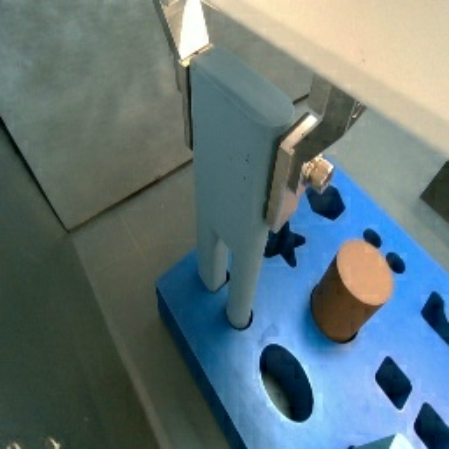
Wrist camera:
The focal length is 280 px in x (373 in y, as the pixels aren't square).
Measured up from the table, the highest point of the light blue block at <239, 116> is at 19.3 cm.
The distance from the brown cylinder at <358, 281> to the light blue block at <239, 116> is 13.0 cm.
